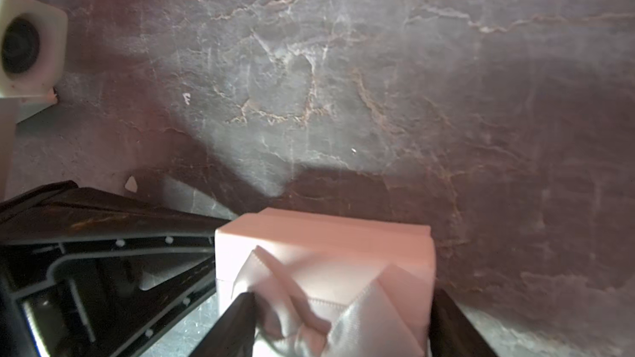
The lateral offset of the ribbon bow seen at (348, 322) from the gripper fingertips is 3mm to the right.
